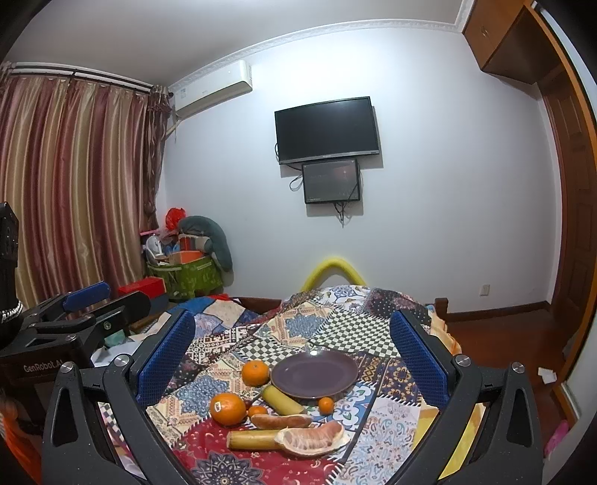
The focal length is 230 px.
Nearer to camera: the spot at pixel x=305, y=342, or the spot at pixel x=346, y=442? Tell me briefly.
I'd say the spot at pixel x=346, y=442.

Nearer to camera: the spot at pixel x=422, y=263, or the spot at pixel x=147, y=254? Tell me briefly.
I'd say the spot at pixel x=422, y=263.

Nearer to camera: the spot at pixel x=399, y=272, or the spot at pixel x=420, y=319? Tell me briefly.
I'd say the spot at pixel x=420, y=319.

